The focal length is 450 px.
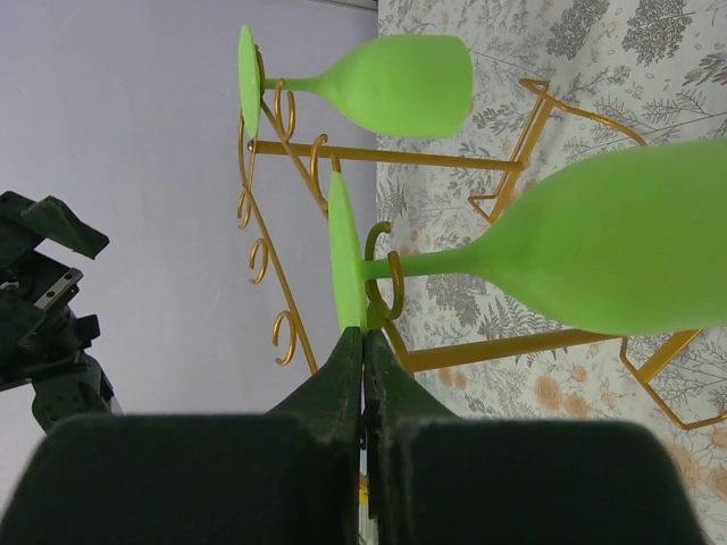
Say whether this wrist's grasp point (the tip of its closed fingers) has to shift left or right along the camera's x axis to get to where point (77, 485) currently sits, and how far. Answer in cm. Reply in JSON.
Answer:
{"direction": "left", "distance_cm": 1.9}

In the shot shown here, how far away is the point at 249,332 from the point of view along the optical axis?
2.940ft

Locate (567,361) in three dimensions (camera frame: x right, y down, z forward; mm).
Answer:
(225, 95, 498)

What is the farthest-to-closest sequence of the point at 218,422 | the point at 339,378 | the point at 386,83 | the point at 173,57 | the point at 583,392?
the point at 173,57 > the point at 583,392 > the point at 386,83 > the point at 339,378 > the point at 218,422

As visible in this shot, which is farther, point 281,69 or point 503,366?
point 281,69

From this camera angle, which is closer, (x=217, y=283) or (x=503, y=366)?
(x=503, y=366)

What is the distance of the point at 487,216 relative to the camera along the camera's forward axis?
59.5 centimetres

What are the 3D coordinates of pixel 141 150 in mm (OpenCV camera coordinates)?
(-389, -219, 758)

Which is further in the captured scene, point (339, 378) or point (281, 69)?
point (281, 69)

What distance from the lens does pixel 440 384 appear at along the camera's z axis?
740 millimetres

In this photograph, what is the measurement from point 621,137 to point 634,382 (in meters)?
0.235

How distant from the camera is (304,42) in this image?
2.749ft

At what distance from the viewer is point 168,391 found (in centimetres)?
85.1

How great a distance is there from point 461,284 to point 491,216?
0.124m

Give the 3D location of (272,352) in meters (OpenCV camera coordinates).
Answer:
(-0.198, 0.156, 0.925)

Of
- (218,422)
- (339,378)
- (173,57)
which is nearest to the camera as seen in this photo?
(218,422)

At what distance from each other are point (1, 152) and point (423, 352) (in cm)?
78.9

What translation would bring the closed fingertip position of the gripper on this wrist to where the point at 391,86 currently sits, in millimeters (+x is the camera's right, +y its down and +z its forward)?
(18, -160, 178)

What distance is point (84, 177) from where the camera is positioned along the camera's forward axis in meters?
0.731

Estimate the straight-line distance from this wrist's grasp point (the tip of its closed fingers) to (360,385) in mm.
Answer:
56

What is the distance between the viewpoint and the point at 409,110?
33.6cm

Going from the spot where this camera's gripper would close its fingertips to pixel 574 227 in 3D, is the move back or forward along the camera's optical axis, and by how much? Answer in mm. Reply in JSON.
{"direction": "back", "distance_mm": 23}

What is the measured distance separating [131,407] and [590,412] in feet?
2.543

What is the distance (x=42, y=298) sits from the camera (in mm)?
373

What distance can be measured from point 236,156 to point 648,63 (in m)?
0.657

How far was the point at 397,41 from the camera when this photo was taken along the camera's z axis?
1.105ft

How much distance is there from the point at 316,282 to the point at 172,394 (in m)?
0.356
